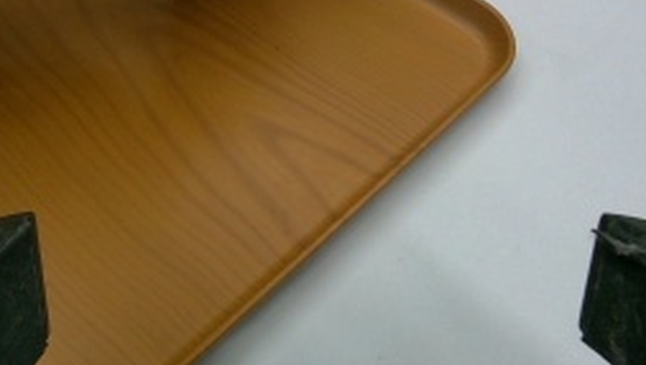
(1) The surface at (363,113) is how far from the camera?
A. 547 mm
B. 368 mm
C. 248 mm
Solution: C
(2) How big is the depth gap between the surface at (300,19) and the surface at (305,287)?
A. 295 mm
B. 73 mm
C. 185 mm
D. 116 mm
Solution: B
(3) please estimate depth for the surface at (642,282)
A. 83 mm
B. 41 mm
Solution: A
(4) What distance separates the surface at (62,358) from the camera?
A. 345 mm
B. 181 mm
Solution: B
